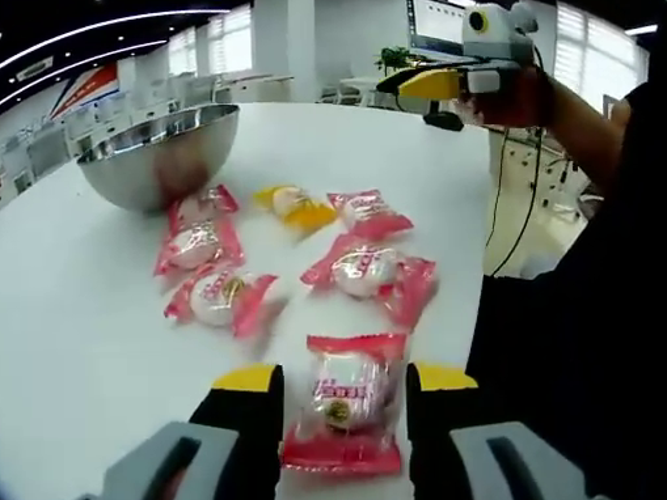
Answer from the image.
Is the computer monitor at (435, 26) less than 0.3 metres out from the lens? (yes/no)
no
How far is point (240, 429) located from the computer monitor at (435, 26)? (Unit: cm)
103.8 centimetres
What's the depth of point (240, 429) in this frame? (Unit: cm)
6.5 centimetres
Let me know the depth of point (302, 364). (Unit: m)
0.134 metres
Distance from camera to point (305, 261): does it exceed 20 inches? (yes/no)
no
